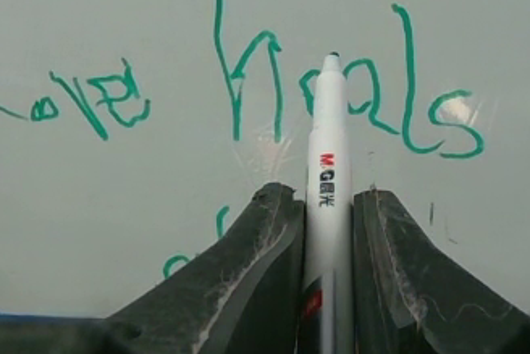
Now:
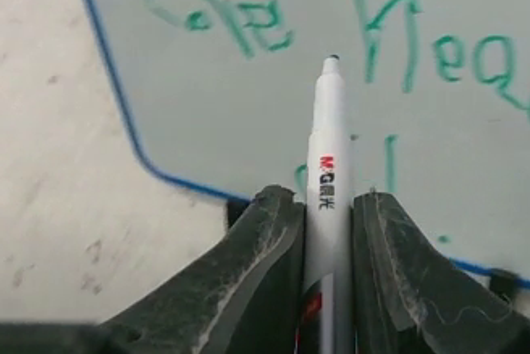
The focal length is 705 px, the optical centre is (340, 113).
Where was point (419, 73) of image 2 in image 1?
[286, 117]
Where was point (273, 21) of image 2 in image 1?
[129, 92]
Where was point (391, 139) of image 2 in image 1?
hidden
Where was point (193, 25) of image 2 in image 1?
[39, 113]
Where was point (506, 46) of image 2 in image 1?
[370, 68]
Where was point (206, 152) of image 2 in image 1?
[56, 270]
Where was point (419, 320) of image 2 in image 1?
on the gripper
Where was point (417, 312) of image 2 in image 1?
on the gripper
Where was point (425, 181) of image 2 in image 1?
hidden
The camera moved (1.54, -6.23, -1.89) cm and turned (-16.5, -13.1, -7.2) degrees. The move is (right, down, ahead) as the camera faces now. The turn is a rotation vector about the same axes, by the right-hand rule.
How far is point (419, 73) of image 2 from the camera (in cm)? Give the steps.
Same point in image 1: (286, 117)
Lens distortion: small
With the camera's turn undone = (286, 117) rotated by (16.5, 13.1, 7.2) degrees = (463, -90)
Shift in y = -90 - 73 = -163 px
Pixels from centre = -90 - 113 = -203 px
Depth = (focal length · move down - pixels from centre · move ahead) / shift = (705 · (-6.23) - (-203) · (-1.89)) / (-163) = (-4392.15 - 383.67) / (-163) = -4775.82 / (-163) = 29.3 cm
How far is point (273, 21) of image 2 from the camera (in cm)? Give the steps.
Same point in image 1: (129, 92)
Lens distortion: small
With the camera's turn undone = (129, 92) rotated by (16.5, 13.1, 7.2) degrees = (307, -131)
Shift in y = -131 - 21 = -152 px
Pixels from centre = -131 - 113 = -244 px
Depth = (focal length · move down - pixels from centre · move ahead) / shift = (705 · (-6.23) - (-244) · (-1.89)) / (-152) = (-4392.15 - 461.16) / (-152) = -4853.31 / (-152) = 31.9 cm
